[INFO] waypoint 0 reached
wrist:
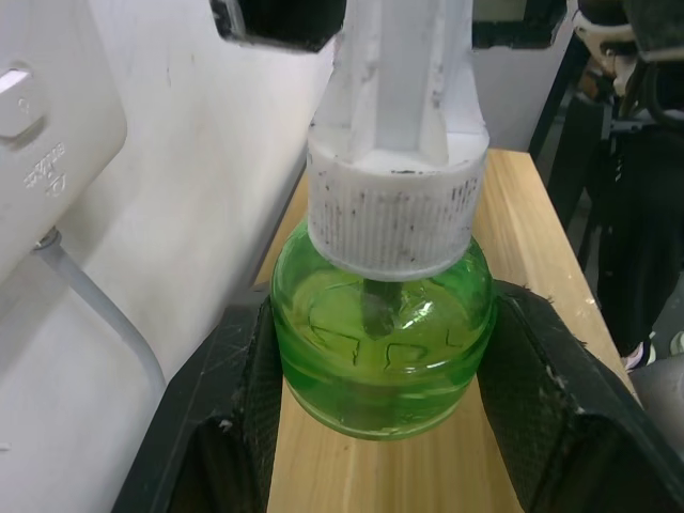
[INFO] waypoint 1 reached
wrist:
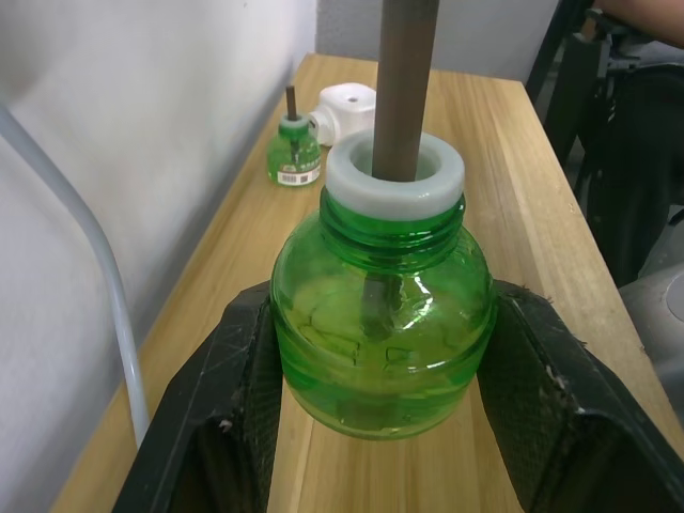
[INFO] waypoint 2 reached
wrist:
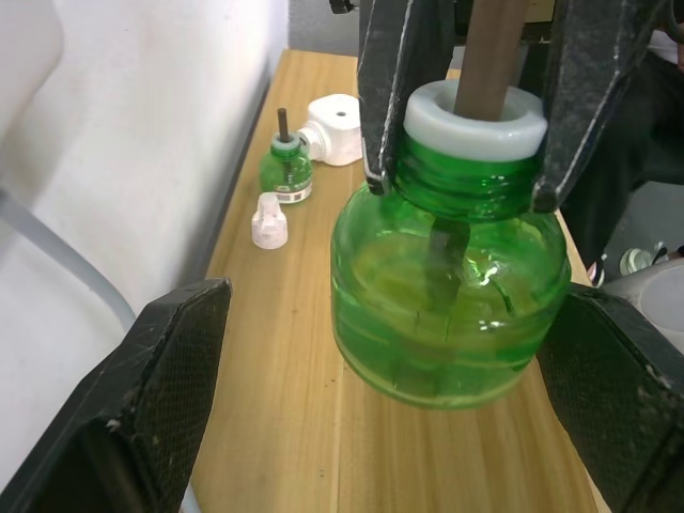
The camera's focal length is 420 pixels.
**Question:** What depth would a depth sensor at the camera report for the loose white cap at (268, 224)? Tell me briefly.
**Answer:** Depth: 31.4 cm.

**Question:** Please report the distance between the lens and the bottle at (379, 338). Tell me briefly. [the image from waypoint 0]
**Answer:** About 6.9 cm.

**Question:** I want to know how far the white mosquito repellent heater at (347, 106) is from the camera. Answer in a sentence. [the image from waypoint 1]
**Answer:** That's 36.7 cm.

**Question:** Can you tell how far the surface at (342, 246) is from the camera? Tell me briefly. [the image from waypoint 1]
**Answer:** Maybe 7.0 cm.

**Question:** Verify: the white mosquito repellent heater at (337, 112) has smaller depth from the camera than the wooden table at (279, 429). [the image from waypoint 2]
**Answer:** No.

